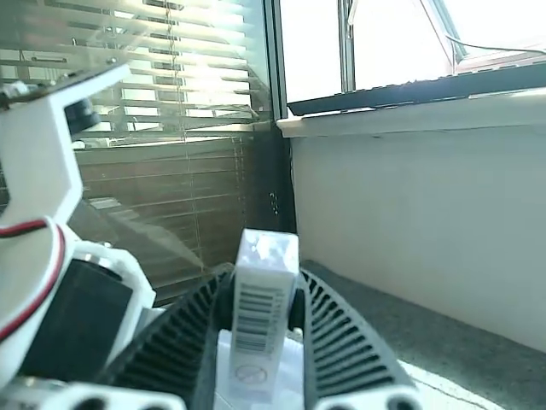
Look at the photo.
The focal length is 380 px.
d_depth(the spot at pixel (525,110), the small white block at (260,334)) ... 240 mm
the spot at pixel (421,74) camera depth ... 898 mm
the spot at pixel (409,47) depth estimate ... 872 mm
